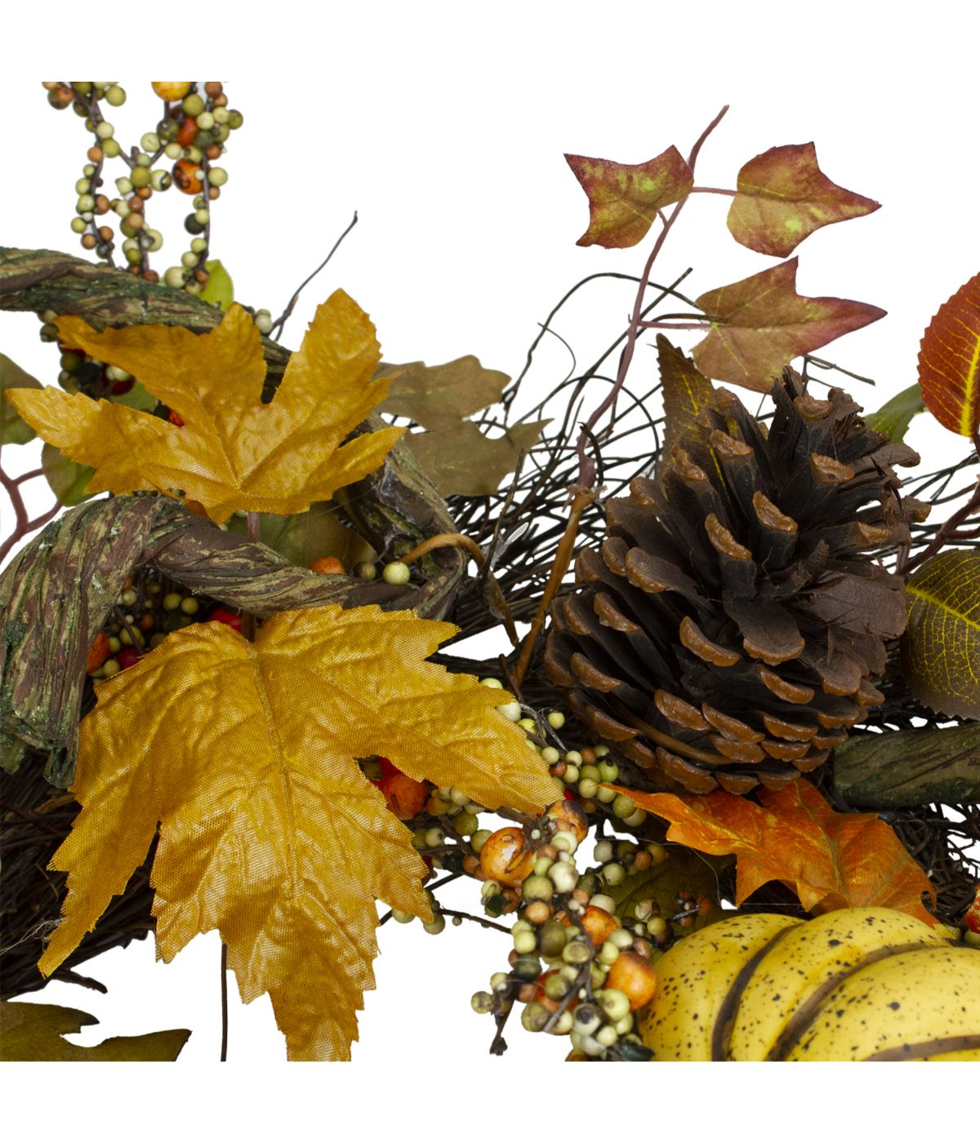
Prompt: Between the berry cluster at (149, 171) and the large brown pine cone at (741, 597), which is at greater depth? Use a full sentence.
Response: As for the berry cluster at (149, 171) and the large brown pine cone at (741, 597), the farther away is the berry cluster.

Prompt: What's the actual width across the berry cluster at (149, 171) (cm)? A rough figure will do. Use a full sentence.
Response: The true width of the berry cluster at (149, 171) is 4 centimeters.

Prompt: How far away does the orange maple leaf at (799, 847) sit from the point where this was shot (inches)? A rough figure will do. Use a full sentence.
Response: Looking through the camera, the orange maple leaf at (799, 847) is about 13 inches away.

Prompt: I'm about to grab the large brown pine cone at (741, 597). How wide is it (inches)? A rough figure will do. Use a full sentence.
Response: The large brown pine cone at (741, 597) is approximately 3 inches in width.

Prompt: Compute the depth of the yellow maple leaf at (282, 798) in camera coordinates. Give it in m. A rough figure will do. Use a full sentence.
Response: Relative to the camera, the yellow maple leaf at (282, 798) sits at a depth of 0.31 meters.

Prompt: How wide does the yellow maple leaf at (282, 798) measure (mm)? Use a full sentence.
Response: Edge to edge, the yellow maple leaf at (282, 798) spans 85 millimeters.

